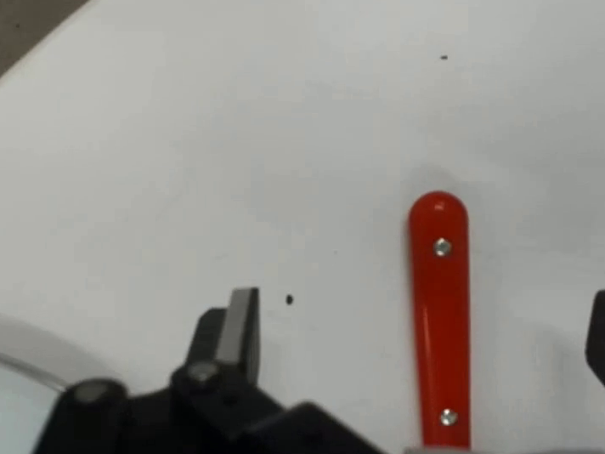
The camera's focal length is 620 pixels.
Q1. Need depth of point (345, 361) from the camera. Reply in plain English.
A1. It's about 19.8 centimeters away.

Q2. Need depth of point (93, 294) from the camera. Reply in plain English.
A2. It's about 20.6 centimeters away.

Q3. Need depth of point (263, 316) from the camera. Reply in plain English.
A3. It's about 20.1 centimeters away.

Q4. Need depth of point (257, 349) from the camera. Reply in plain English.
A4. It's about 13.4 centimeters away.

